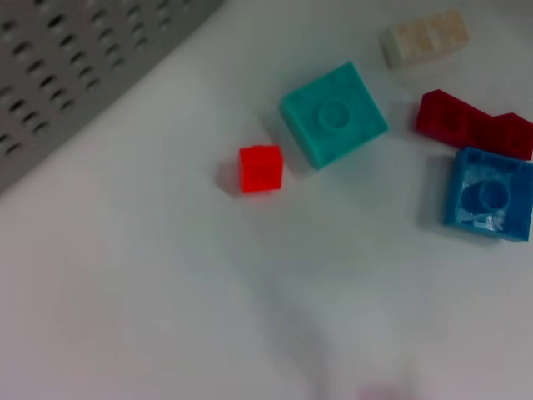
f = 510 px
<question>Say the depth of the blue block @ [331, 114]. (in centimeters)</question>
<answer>20.0 centimeters</answer>
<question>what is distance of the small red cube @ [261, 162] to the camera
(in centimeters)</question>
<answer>18.8 centimeters</answer>
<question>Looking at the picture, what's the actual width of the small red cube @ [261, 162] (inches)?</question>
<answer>0.6 inches</answer>
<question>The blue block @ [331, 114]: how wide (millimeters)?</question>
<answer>34 millimeters</answer>
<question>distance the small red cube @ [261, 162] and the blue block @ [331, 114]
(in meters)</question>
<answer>0.036 meters</answer>
